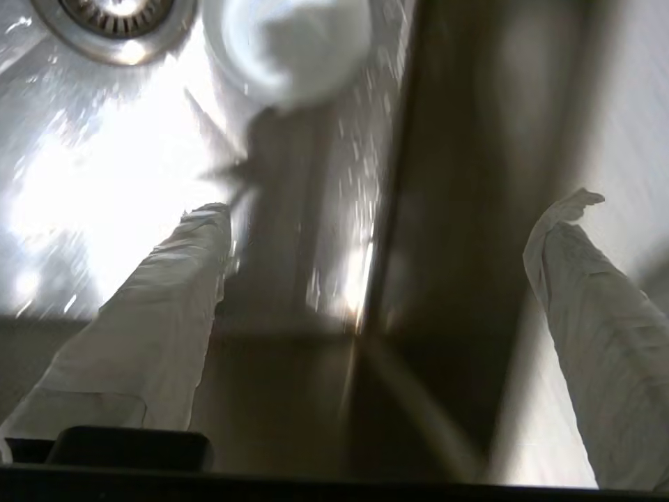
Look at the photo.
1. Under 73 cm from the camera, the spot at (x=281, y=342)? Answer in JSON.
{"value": true}
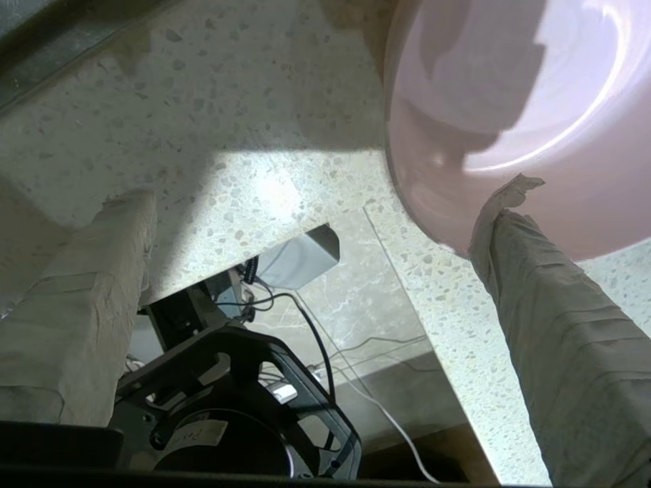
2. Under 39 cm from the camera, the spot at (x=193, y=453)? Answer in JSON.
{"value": true}
